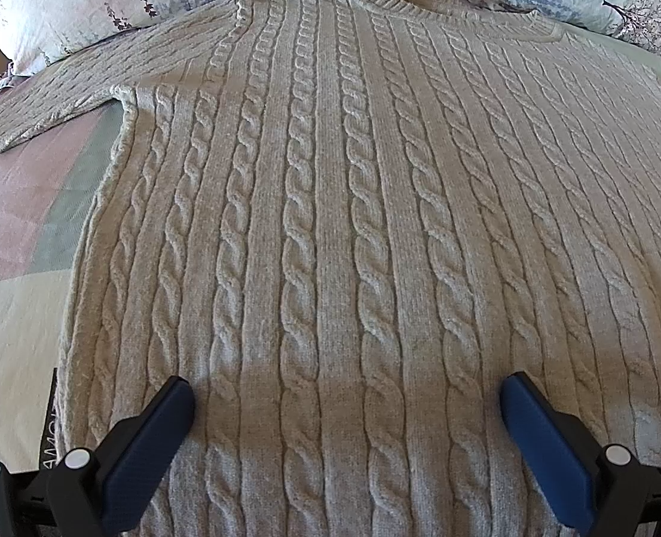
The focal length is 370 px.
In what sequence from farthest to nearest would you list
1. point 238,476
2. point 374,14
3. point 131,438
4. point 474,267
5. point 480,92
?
point 374,14
point 480,92
point 474,267
point 238,476
point 131,438

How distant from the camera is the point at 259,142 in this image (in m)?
0.162

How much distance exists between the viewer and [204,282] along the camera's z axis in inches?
4.93

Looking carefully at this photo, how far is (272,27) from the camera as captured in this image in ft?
0.769

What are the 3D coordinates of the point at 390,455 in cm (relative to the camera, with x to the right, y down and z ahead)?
(1.7, 5.3, 9.4)

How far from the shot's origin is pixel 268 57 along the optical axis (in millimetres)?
206

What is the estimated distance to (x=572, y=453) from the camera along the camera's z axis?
61 mm

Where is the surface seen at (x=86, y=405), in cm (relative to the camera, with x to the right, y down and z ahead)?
(-8.6, 4.6, 10.1)

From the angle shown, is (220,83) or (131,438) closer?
(131,438)

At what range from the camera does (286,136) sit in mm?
162

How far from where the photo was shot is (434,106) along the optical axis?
17.3 centimetres

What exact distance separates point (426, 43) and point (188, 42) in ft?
0.605

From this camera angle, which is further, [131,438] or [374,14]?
[374,14]

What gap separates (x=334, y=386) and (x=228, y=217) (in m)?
0.077

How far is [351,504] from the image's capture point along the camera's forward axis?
0.287ft

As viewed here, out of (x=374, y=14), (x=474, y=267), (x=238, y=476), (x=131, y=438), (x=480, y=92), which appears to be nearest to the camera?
(x=131, y=438)

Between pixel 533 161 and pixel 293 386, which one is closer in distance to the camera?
pixel 293 386

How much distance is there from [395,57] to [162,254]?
0.589 feet

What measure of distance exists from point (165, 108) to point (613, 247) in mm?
239

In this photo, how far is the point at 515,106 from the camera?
17.6 centimetres

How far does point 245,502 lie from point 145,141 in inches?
6.73

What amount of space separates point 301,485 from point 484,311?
0.080m

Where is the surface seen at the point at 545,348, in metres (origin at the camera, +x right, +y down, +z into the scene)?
(0.073, 0.027, 0.107)
